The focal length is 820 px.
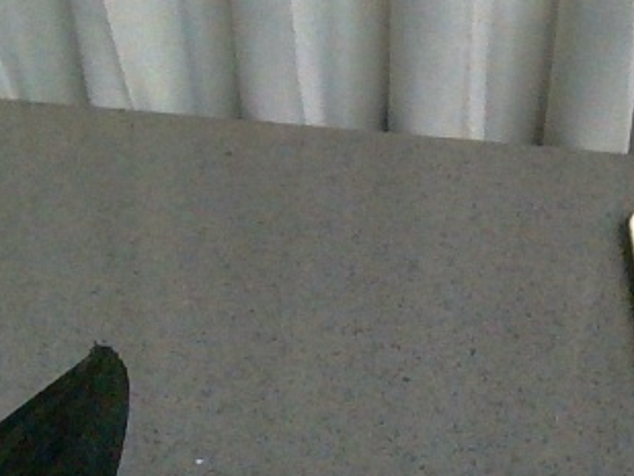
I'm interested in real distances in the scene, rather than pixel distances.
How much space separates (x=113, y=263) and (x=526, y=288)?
26.9 centimetres

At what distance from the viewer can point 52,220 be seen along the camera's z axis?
1.967ft

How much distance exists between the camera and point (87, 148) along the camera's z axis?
0.697 meters

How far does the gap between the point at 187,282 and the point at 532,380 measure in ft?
0.734

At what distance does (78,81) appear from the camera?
0.752 m

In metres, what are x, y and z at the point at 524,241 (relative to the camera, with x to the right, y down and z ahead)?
(0.145, 0.002, 0.562)

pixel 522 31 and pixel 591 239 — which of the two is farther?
pixel 522 31

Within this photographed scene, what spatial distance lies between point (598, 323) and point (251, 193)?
275 mm

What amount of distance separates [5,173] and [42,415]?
62.0cm

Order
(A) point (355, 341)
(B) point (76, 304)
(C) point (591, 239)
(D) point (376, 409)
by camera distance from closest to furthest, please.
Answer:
(D) point (376, 409) → (A) point (355, 341) → (B) point (76, 304) → (C) point (591, 239)

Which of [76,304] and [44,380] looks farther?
[76,304]

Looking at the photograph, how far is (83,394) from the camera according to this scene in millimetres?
90

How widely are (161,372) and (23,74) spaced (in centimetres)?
41.7

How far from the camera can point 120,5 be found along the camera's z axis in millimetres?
666

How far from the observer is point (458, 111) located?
0.677 m

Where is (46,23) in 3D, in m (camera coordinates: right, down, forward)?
(-0.235, -0.187, 0.723)

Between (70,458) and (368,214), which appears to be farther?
(368,214)

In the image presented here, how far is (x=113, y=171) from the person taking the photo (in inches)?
26.14

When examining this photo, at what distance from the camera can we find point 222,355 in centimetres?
47.0

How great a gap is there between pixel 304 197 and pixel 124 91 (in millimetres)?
219

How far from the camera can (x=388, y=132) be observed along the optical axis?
72.2 centimetres

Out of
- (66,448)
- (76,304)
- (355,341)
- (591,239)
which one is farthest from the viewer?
(591,239)

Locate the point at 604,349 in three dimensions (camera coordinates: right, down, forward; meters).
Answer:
(0.166, 0.064, 0.463)
